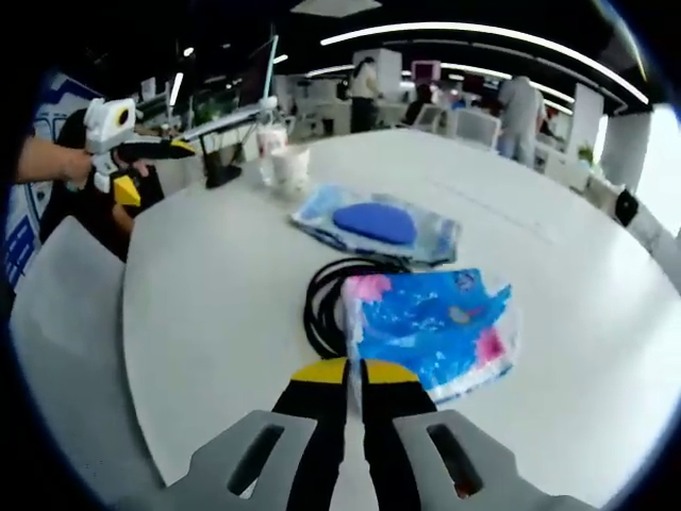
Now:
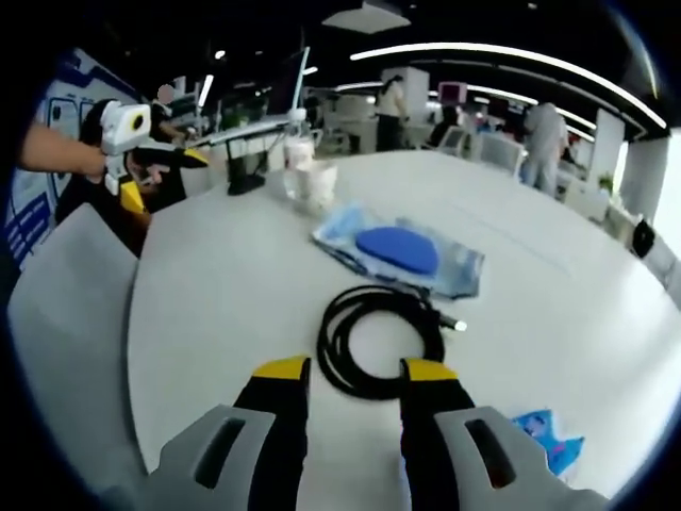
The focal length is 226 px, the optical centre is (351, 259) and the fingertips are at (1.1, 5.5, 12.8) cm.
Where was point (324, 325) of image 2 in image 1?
[308, 300]
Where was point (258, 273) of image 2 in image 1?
[241, 258]
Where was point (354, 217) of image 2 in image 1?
[331, 197]
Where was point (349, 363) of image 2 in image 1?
[336, 334]
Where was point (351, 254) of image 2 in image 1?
[330, 232]
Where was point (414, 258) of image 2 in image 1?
[392, 230]
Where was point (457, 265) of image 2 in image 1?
[434, 234]
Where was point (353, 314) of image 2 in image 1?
[336, 287]
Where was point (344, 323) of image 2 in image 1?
[328, 296]
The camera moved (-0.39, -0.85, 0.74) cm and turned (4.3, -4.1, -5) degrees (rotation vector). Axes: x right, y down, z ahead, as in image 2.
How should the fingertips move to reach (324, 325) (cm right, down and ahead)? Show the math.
In image 1: (308, 300)
Lens distortion: too large to triangulate
Depth by eye ≈ 18.8 cm
Right of the camera ≈ -2.4 cm
Down from the camera ≈ 5.7 cm
Offset = (right, down, depth) − fingertips = (-2.4, 5.7, 18.8) − (1.1, 5.5, 12.8) = (-3.5, 0.2, 6.0) cm
Would closing now pinch that exact spot? no
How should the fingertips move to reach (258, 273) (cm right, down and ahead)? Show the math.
In image 1: (241, 258)
Lens distortion: small
With the camera's turn undone = (241, 258) rotated by (-4.3, 4.1, 5) degrees = (260, 266)
Parallax in y = 266 − 273 = -7 px, too small to triangulate
Depth by eye ≈ 25.1 cm
Right of the camera ≈ -11.0 cm
Down from the camera ≈ 1.6 cm
Offset = (right, down, depth) − fingertips = (-11.0, 1.6, 25.1) − (1.1, 5.5, 12.8) = (-12.1, -3.9, 12.3) cm
Would closing now pinch that exact spot? no
